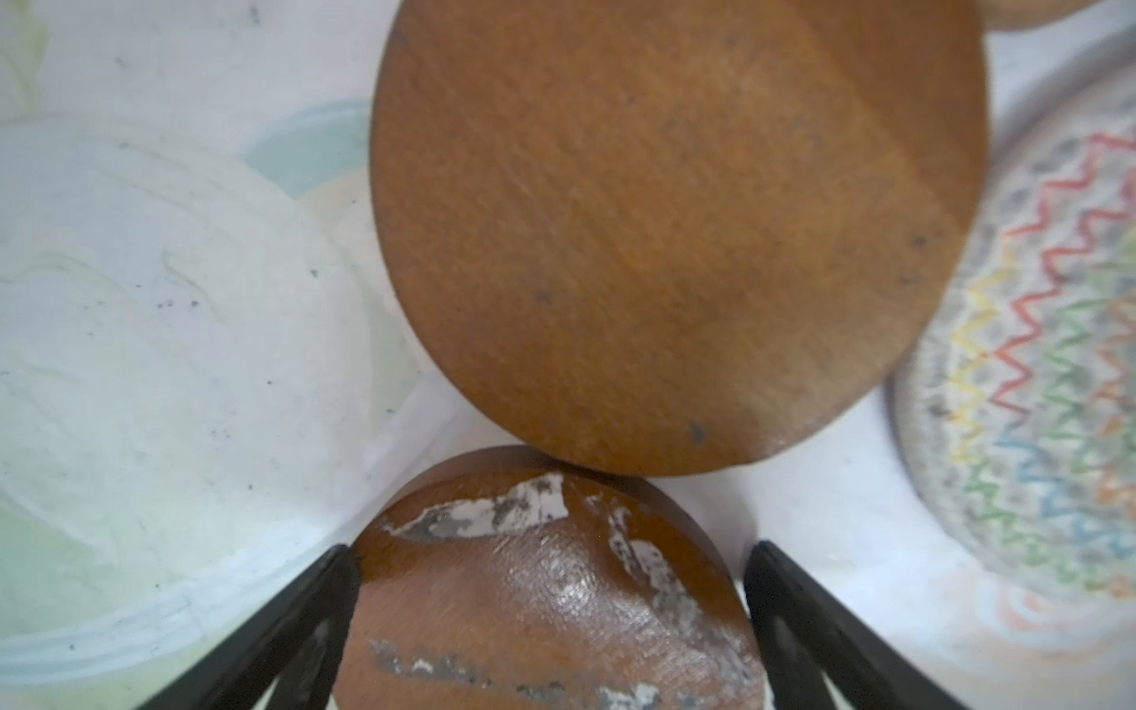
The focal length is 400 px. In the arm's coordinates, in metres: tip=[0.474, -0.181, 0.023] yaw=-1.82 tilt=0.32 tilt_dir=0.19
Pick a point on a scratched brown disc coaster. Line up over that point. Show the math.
Scratched brown disc coaster: pixel (540, 602)
Going straight down, the gripper lands at: (550, 572)
Gap right in the image ≈ -0.002 m
Gap up in the image ≈ -0.004 m
Image right, in the arm's axes = (cos(yaw), sin(yaw)) = (cos(-1.82), sin(-1.82)) = (-0.247, -0.969)
Image up, in the arm's axes = (-sin(yaw), cos(yaw)) = (0.969, -0.247)
Move = gap right × image right + gap up × image up = -0.002 × (-0.247, -0.969) + (-0.004) × (0.969, -0.247) = (-0.003, 0.003) m
Target = tip + move = (0.474, -0.181) + (-0.003, 0.003) = (0.471, -0.178) m
Distance to move = √((-0.003)² + 0.003²) = 0.004 m
Already lined up (within 0.02 m)? 0.004 < 0.02, so yes
